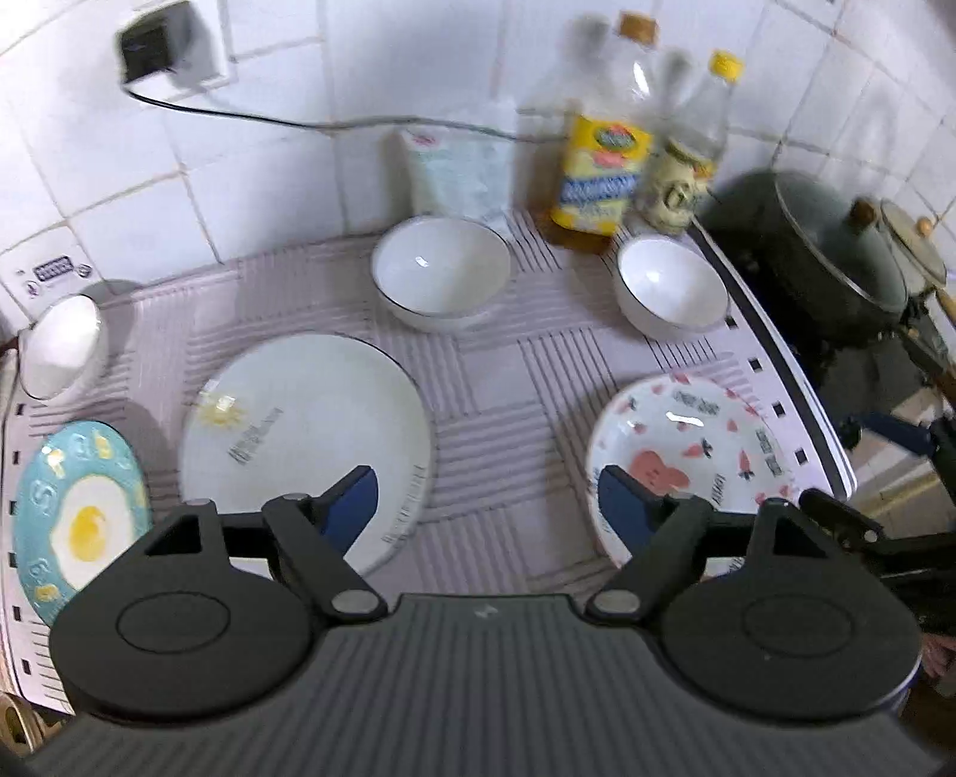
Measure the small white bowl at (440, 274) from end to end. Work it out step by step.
Real size ≈ 12.2 cm
Edges: (371, 274), (511, 274)
Size in pixels = 511 - 371 = 140 px
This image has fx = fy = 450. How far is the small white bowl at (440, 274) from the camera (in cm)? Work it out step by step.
Depth = focal length · real size / size in pixels = 450 · 12.2 / 140 = 39.2 cm
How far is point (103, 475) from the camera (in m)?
0.307
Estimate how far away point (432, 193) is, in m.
0.402
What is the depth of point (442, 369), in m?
0.397
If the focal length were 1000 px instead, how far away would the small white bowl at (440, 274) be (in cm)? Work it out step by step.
Depth = focal length · real size / size in pixels = 1000 · 12.2 / 140 = 87.1 cm
